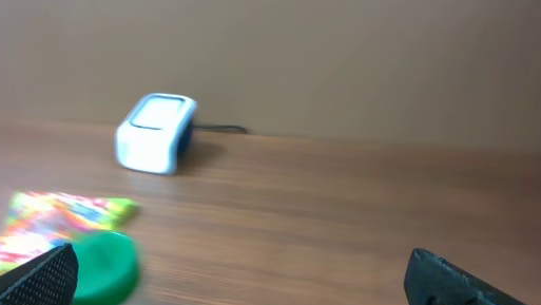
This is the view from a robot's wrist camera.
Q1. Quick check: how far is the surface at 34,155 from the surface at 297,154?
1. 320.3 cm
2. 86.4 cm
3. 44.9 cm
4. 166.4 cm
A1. 3.

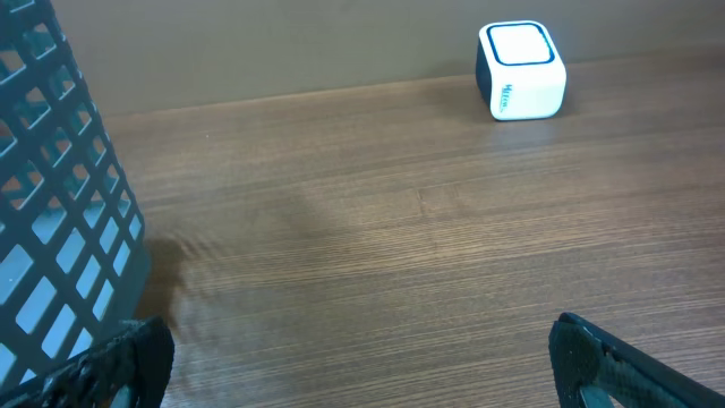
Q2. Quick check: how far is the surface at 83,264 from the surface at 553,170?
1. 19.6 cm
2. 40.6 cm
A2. 2.

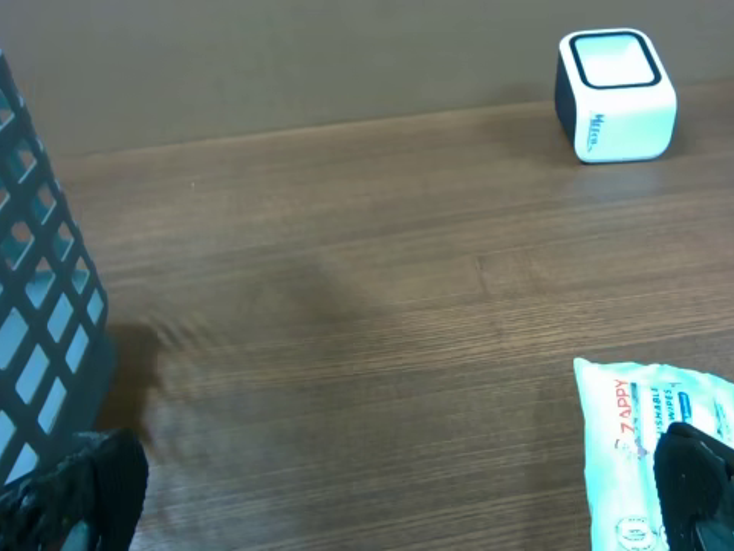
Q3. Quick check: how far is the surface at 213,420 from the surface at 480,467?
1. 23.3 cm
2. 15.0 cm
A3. 2.

